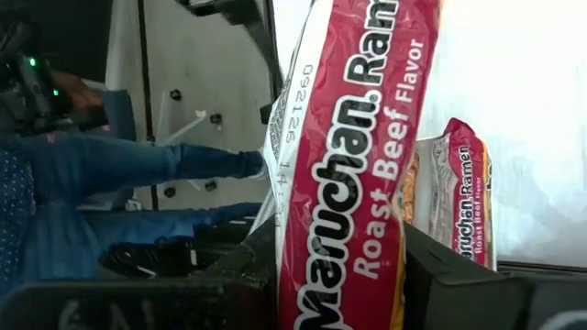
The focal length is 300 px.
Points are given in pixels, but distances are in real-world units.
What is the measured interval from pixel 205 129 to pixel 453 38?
59.83 inches

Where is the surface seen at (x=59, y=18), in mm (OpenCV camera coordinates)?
(-1495, -939, 1861)

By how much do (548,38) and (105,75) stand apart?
250.4 centimetres

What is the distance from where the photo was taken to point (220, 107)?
62.77 inches

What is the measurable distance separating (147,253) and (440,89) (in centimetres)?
48.5

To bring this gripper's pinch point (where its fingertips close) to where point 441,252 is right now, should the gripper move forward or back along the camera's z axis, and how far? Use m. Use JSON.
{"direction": "back", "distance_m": 0.041}

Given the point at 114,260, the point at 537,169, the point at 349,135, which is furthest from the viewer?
the point at 114,260

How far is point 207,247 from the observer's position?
1.694 ft

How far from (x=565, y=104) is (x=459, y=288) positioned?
0.30 meters

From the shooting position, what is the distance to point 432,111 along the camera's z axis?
0.32 meters

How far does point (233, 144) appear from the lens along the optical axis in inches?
61.09

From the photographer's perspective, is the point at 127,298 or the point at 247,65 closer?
the point at 127,298

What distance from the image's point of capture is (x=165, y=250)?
0.52m

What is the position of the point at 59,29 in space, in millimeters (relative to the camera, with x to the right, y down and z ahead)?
(-1501, -873, 1867)

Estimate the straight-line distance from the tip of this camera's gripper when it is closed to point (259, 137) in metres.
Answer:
1.37

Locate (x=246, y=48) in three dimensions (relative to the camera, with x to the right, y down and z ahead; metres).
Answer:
(-0.240, -0.589, 1.466)

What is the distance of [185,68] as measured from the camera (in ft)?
5.69

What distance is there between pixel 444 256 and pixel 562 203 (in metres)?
0.28

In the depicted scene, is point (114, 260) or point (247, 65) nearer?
point (114, 260)

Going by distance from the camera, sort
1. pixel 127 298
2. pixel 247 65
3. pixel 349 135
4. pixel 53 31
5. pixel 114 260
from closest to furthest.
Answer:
1. pixel 127 298
2. pixel 349 135
3. pixel 114 260
4. pixel 247 65
5. pixel 53 31

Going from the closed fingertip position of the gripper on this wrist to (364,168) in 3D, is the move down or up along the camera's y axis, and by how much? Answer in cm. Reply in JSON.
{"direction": "up", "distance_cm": 1.8}

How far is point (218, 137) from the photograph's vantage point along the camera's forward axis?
5.282 ft

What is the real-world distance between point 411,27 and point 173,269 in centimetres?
56.1

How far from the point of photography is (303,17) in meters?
0.39

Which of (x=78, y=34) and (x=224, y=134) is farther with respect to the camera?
(x=78, y=34)

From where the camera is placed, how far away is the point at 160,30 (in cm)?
185.5

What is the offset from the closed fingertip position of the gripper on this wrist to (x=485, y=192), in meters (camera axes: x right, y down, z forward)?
(0.122, 0.000, 0.094)
